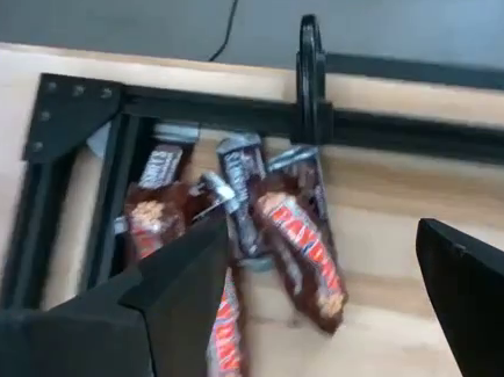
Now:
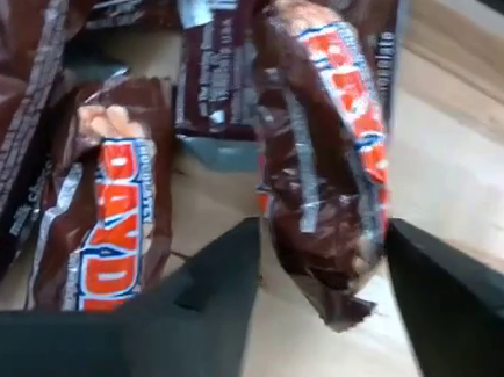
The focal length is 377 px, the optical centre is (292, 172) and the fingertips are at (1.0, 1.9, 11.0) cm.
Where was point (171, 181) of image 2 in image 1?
[240, 283]
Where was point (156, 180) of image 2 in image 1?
[234, 285]
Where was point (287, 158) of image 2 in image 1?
[282, 261]
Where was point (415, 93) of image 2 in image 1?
[347, 205]
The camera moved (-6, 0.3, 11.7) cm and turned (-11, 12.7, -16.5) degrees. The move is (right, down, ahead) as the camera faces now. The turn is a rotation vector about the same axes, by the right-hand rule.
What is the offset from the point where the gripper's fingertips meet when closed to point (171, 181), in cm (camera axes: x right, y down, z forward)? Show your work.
In image 1: (240, 283)
Lens distortion: small
With the camera's turn undone = (240, 283) rotated by (11, -12.7, 16.5) degrees = (134, 181)
Shift in x = 134 - 171 = -37 px
Pixels from centre = 134 - 292 = -158 px
Depth = (focal length * move right - pixels from centre * move ahead) / shift = (377 * (-6) - (-158) * 11.7) / (-37) = (-2262 - (-1848.6)) / (-37) = -413.4 / (-37) = 11.2 cm
Right of the camera = (x - centre x) * depth / focal length = (171 - 292) * 11.2 / 377 = -3.6 cm
Down from the camera = (y - centre y) * depth / focal length = (181 - 172) * 11.2 / 377 = 0.3 cm
Offset = (right, down, depth) - fingertips = (-3.6, 0.3, 11.2) - (1.0, 1.9, 11.0) = (-4.6, -1.6, 0.2) cm
If I closed now, would that point be between the fingertips? maybe
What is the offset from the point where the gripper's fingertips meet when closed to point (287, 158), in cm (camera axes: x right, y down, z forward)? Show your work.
In image 1: (282, 261)
Lens distortion: small
With the camera's turn undone = (282, 261) rotated by (11, -12.7, 16.5) degrees = (184, 171)
Shift in x = 184 - 287 = -103 px
Pixels from centre = 184 - 292 = -108 px
Depth = (focal length * move right - pixels from centre * move ahead) / shift = (377 * (-6) - (-108) * 11.7) / (-103) = (-2262 - (-1263.6)) / (-103) = -998.4 / (-103) = 9.7 cm
Right of the camera = (x - centre x) * depth / focal length = (287 - 292) * 9.7 / 377 = -0.1 cm
Down from the camera = (y - centre y) * depth / focal length = (158 - 172) * 9.7 / 377 = -0.4 cm
Offset = (right, down, depth) - fingertips = (-0.1, -0.4, 9.7) - (1.0, 1.9, 11.0) = (-1.1, -2.3, -1.3) cm
If I closed now, would that point be between the fingertips? no
